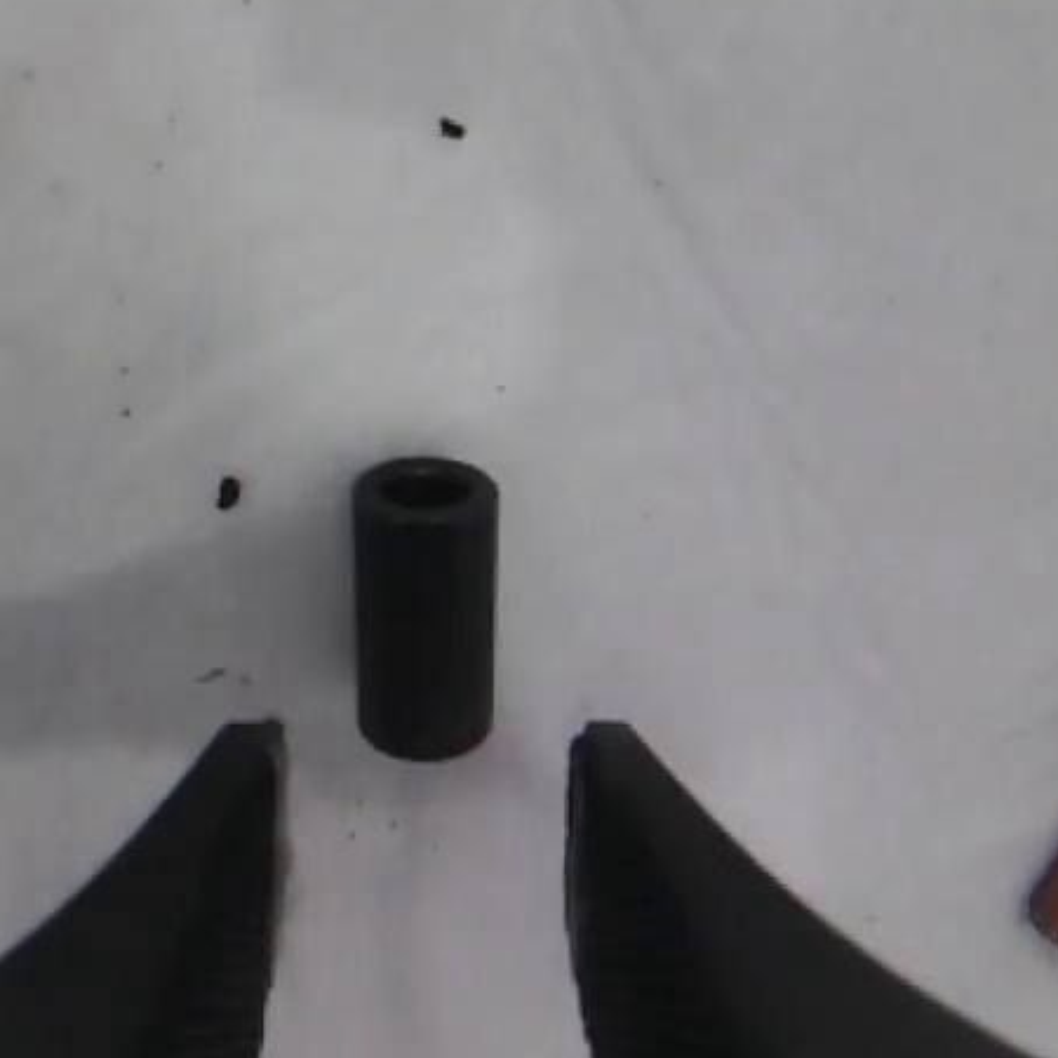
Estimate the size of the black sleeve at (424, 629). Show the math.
Real size ~ 4.1 cm
Opposite edges: (424, 457), (424, 760)
Size in the image = 760 - 457 = 303 px
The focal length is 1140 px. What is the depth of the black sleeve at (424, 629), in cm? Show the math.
Distance = focal length * real size / size in the image = 1140 * 4.1 / 303 = 15.4 cm
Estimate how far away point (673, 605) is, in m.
0.173
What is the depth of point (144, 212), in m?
0.128
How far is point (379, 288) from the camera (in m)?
0.139
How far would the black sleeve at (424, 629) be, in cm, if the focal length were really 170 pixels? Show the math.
Distance = focal length * real size / size in the image = 170 * 4.1 / 303 = 2.3 cm
